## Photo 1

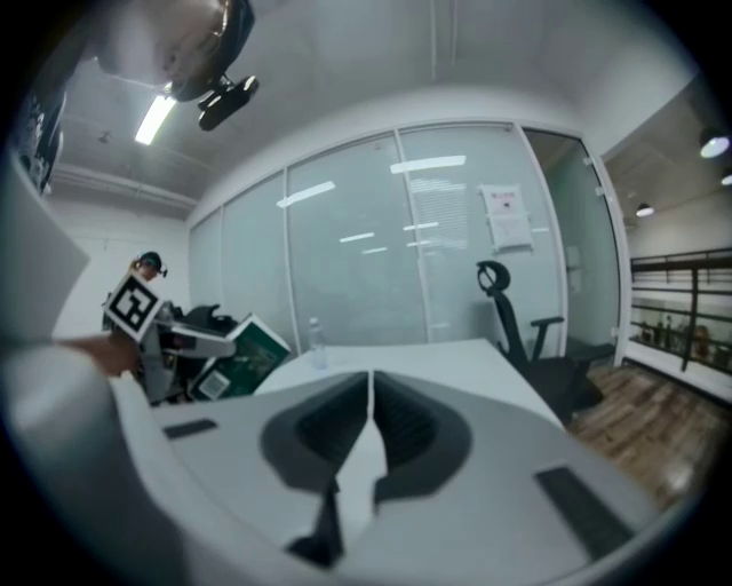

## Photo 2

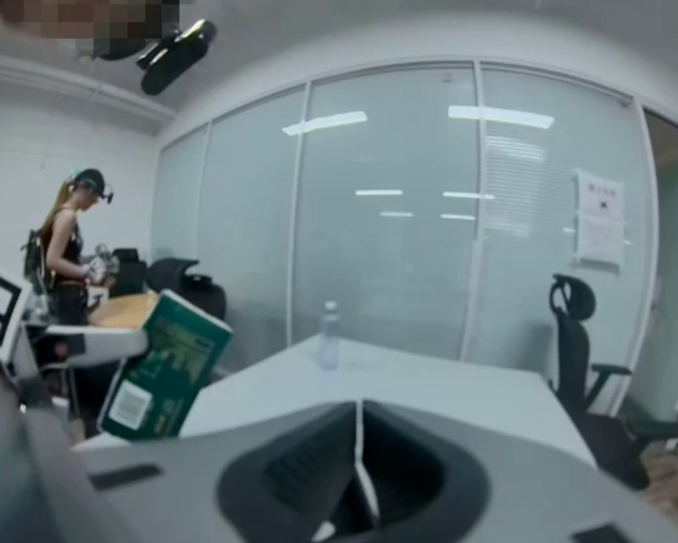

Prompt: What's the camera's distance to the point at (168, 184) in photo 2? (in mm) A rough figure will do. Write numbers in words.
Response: Two thousand two hundred fourteen millimetres

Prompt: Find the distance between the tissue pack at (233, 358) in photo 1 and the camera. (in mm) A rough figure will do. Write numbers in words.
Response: Two hundred millimetres

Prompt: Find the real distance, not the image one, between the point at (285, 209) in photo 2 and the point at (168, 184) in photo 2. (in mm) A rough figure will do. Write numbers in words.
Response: One thousand eight hundred seventy-two millimetres

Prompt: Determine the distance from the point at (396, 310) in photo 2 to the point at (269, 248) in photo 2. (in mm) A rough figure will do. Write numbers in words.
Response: Nine hundred fifty-five millimetres

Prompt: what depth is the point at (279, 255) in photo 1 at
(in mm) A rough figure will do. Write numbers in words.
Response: One thousand four hundred forty-nine millimetres

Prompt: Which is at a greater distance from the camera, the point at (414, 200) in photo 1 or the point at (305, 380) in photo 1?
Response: The point at (414, 200) in photo 1

